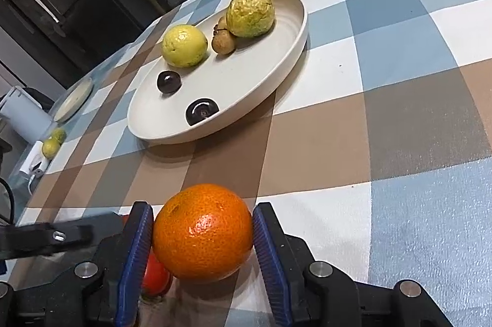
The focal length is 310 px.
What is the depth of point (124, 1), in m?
2.05
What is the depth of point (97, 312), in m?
0.07
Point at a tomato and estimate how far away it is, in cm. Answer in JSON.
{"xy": [158, 277], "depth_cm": 15.7}
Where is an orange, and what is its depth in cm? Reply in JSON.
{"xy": [202, 227], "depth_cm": 11.0}
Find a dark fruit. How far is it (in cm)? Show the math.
Position in the image: (202, 108)
Edges: (186, 117), (214, 102)
Size in the image = √((214 − 186)² + (117 − 102)²) = 32 px
Real size ≈ 2.5 cm
Distance = focal length × real size ÷ size in the image = 310 × 2.5 ÷ 32 = 24.2 cm
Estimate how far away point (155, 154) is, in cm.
27.7
